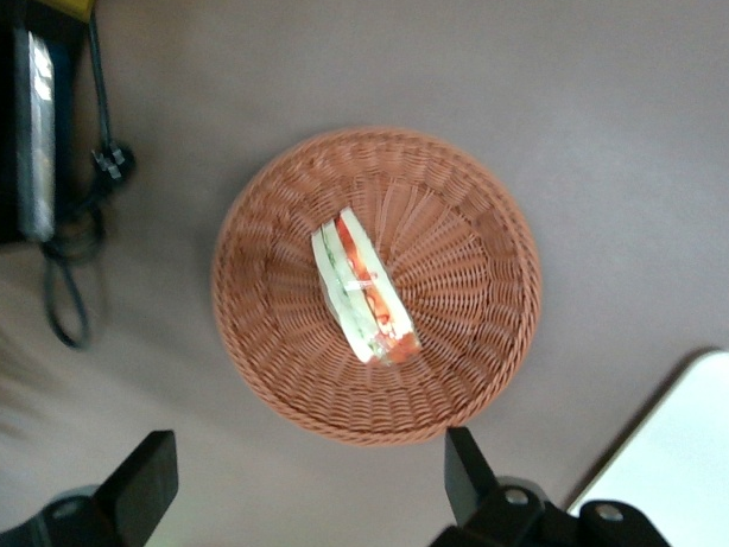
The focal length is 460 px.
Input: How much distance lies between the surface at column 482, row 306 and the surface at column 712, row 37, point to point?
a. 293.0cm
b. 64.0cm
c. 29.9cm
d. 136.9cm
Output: c
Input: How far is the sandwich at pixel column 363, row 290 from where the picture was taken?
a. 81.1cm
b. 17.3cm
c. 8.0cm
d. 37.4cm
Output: d
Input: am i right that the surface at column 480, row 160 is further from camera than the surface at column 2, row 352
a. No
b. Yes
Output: a
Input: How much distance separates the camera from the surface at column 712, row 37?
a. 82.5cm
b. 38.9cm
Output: b
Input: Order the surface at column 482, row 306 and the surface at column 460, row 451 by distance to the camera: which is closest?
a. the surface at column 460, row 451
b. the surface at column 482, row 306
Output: a
